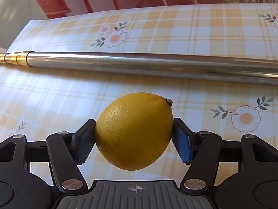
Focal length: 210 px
> What distance separates the yellow lemon near column 133, row 130 from the pole near column 171, row 64 in cm?
12.8 centimetres.
> Would you mind estimating how wide the yellow lemon near column 133, row 130 is in cm?
4.6 centimetres.
> Distance from camera: which is greater, the yellow lemon near column 133, row 130 or the pole near column 171, row 64?
The pole.
